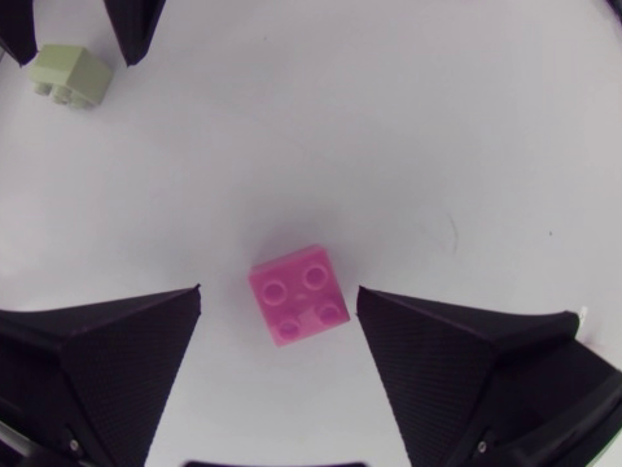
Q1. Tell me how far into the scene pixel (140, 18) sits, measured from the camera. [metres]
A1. 0.066 metres

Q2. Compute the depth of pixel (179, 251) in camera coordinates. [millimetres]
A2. 120 millimetres

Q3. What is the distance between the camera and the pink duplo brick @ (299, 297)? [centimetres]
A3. 11.0 centimetres

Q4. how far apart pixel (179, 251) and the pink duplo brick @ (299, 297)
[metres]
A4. 0.057 metres

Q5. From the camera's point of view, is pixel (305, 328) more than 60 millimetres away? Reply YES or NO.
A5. YES

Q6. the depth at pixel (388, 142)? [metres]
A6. 0.130 metres

